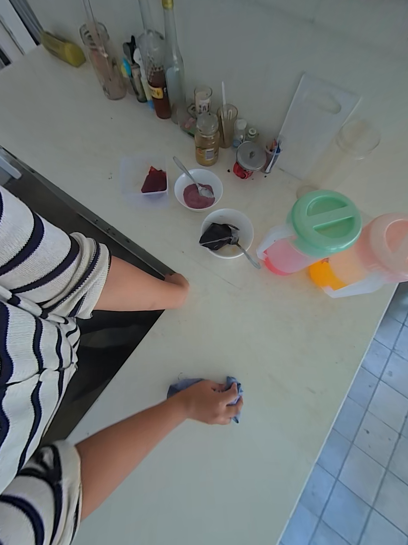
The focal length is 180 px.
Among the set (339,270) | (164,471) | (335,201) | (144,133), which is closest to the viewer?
(335,201)

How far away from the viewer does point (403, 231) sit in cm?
32.9

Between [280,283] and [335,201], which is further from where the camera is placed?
[280,283]

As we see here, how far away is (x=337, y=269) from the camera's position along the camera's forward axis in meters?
0.424

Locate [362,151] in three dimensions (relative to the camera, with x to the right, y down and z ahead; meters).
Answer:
(0.362, -0.277, 0.420)

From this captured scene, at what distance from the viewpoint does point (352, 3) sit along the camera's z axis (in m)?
0.318

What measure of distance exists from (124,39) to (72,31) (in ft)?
0.915

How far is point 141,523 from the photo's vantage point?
1.535ft

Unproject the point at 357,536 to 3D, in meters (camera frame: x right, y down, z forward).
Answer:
(0.804, 1.380, 0.961)

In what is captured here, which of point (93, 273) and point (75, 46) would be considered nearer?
point (93, 273)

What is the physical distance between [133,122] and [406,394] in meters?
2.023

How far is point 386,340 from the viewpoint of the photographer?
116.7 cm

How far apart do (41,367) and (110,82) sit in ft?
3.222

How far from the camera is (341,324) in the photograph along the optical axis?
504 mm

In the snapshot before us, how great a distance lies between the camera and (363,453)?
103.7 cm

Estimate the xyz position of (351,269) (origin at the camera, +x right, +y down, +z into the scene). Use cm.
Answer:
(32.1, -0.6, 40.0)

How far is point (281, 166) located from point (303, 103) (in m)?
0.180

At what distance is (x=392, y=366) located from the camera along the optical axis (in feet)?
3.729

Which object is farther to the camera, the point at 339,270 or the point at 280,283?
the point at 280,283

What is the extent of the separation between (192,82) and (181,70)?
4.2cm

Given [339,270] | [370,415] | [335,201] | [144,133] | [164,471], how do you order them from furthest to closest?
[370,415] → [144,133] → [164,471] → [339,270] → [335,201]

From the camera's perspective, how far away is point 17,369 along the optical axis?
19.6 cm

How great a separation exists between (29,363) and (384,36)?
0.747m
